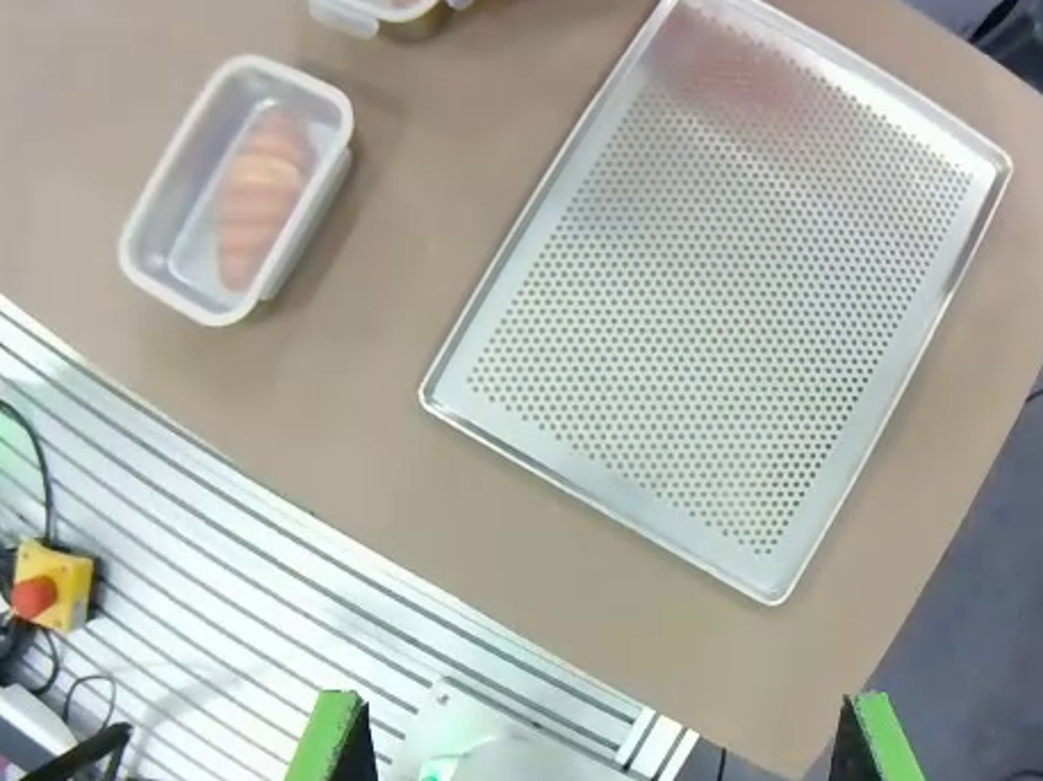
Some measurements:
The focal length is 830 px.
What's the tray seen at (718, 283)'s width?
Close to 31.2 cm.

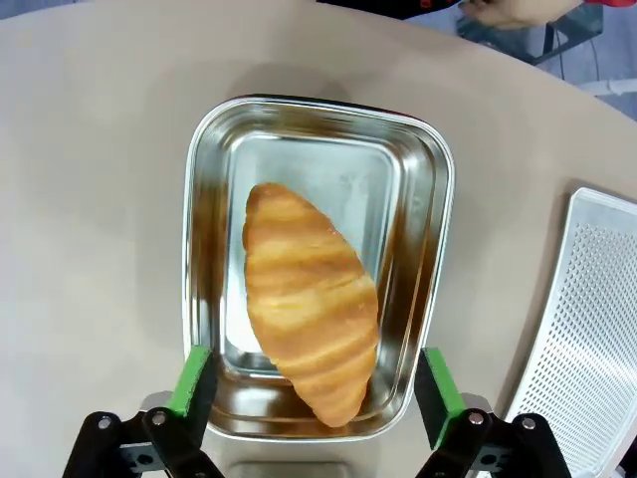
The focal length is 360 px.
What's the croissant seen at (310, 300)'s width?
Close to 6.8 cm.

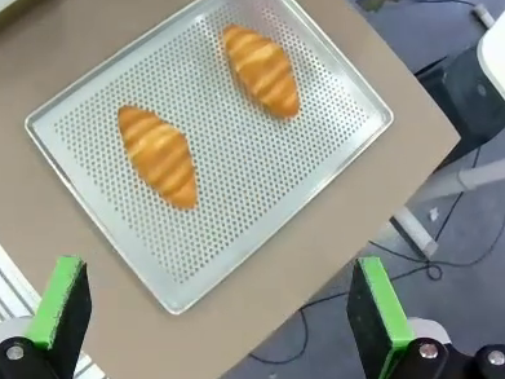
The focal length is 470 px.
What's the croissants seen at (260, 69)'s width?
Close to 6.6 cm.

